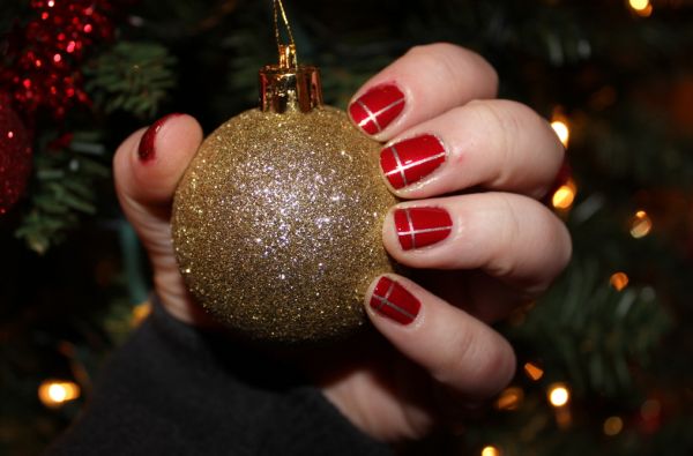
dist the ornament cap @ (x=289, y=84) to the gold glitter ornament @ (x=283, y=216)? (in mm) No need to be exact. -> 36 mm
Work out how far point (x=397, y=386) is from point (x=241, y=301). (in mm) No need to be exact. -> 99 mm
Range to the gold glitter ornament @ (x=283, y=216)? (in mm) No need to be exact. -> 251 mm
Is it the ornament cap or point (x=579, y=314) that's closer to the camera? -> the ornament cap
